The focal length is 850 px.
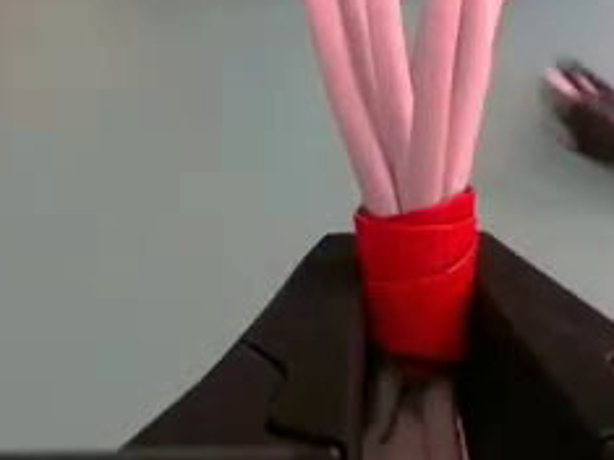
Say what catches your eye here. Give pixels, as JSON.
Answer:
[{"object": "white cable", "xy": [406, 14]}]

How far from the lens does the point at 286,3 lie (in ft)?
1.273

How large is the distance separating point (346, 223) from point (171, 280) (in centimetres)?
6.6

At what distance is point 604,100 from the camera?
33.6cm

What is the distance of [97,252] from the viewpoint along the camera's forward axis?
11.93 inches

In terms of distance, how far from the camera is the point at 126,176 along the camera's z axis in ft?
1.061

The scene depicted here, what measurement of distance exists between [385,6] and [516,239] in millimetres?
234

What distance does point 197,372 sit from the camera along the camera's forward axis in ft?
0.909

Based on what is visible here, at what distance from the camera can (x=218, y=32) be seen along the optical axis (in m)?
0.373

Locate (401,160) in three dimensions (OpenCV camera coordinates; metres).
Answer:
(0.010, -0.008, 0.092)

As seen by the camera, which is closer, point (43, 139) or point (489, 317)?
point (489, 317)

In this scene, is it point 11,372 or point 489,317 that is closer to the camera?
point 489,317

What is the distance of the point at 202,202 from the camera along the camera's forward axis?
31.7 centimetres

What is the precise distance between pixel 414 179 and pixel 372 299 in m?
0.013

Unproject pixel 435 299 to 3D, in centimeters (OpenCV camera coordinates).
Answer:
(1.3, 0.7, 8.8)

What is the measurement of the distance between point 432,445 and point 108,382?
0.644ft

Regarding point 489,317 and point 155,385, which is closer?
point 489,317

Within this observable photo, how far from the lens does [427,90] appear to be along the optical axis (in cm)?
8.8
